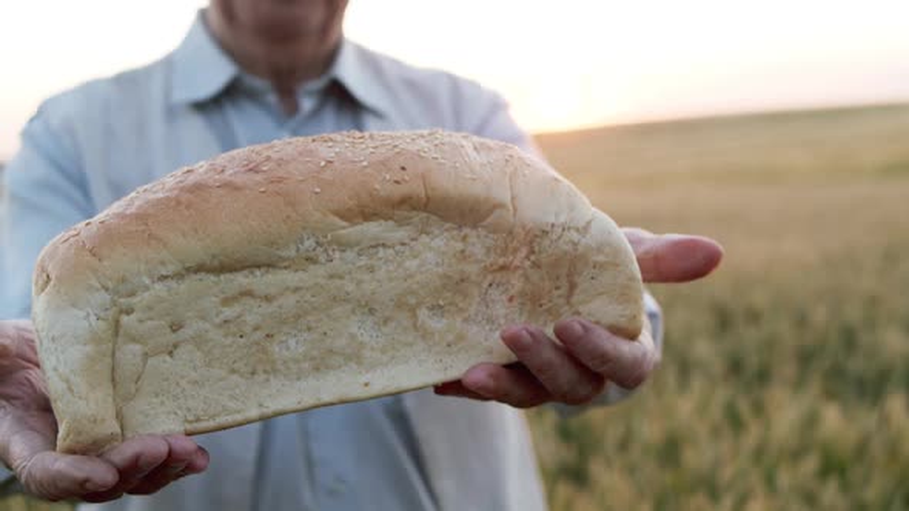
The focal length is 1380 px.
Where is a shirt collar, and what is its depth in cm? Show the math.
Position in the image: (222, 71)
Edges: (173, 63), (381, 82)
Size in pixels = √((381 − 173)² + (82 − 63)²) = 209 px
Real size ≈ 14.9 cm
Distance = focal length × real size / size in pixels = 1380 × 14.9 / 209 = 98.4 cm
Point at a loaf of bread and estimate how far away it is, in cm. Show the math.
Position in the image: (315, 279)
Edges: (42, 334), (610, 223)
Size in pixels = √((610 − 42)² + (334 − 223)²) = 579 px
Real size ≈ 32.4 cm
Distance = focal length × real size / size in pixels = 1380 × 32.4 / 579 = 77.2 cm
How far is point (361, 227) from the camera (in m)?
0.76
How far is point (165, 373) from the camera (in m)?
0.77
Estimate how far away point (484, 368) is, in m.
0.79
